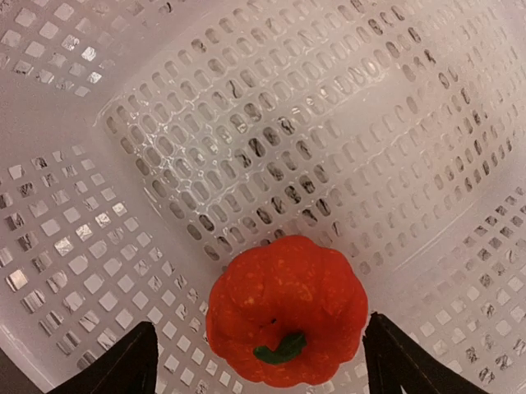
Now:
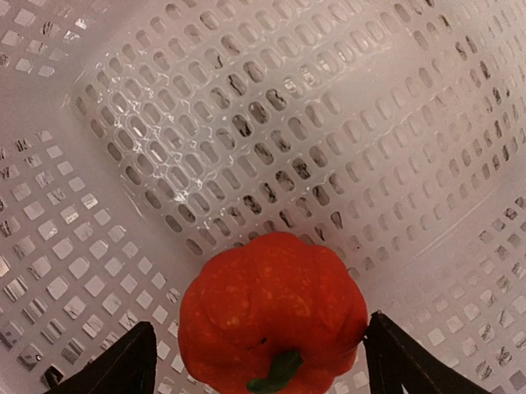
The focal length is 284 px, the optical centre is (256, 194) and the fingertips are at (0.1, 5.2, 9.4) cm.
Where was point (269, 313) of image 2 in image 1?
[278, 296]
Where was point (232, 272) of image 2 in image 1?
[252, 262]
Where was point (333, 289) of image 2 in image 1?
[334, 282]
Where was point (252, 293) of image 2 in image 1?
[267, 279]
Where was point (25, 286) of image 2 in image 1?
[65, 279]
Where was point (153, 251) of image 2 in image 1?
[175, 256]
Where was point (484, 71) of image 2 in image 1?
[464, 97]
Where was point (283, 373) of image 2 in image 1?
[289, 348]
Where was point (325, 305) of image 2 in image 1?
[326, 294]
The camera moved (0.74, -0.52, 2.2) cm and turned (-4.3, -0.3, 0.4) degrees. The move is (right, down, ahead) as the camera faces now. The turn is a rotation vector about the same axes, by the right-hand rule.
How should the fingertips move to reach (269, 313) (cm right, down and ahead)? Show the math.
In image 1: (278, 296)
Lens distortion: small
Without the rotation = (278, 296) rotated by (4.3, 0.3, -0.4) degrees = (280, 272)
Shift in y = 272 - 313 = -41 px
Pixels from centre = 272 - 194 = 78 px
Depth = (focal length · move down - pixels from centre · move ahead) / shift = (284 · (-0.52) - 78 · 2.2) / (-41) = (-147.68 - 171.6) / (-41) = -319.28 / (-41) = 7.8 cm
Right of the camera ≈ 0.4 cm
Down from the camera ≈ 3.5 cm
From the fingertips = (right, down, depth) - fingertips = (0.4, 3.5, 7.8) - (0.1, 5.2, 9.4) = (0.3, -1.7, -1.6) cm
Would the fingertips close on that exact spot? no
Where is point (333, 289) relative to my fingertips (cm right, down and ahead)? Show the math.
In image 1: (334, 282)
Lens distortion: small
Without the rotation = (334, 282) rotated by (4.3, 0.3, -0.4) degrees = (335, 259)
Shift in y = 259 - 289 = -30 px
Pixels from centre = 259 - 194 = 65 px
Depth = (focal length · move down - pixels from centre · move ahead) / shift = (284 · (-0.52) - 65 · 2.2) / (-30) = (-147.68 - 143) / (-30) = -290.68 / (-30) = 9.7 cm
Right of the camera ≈ 2.8 cm
Down from the camera ≈ 3.5 cm
From the fingertips = (right, down, depth) - fingertips = (2.8, 3.5, 9.7) - (0.1, 5.2, 9.4) = (2.7, -1.7, 0.3) cm
Would the fingertips close on that exact spot? maybe
